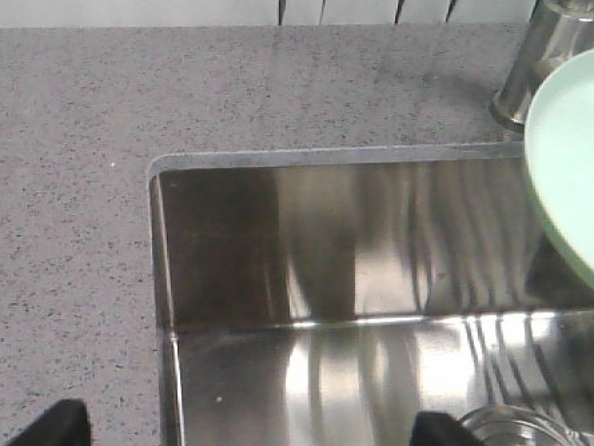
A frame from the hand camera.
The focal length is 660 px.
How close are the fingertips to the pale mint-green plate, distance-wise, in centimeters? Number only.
38.7
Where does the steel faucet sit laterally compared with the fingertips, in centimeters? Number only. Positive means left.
-23.7
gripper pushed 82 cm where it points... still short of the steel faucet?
No
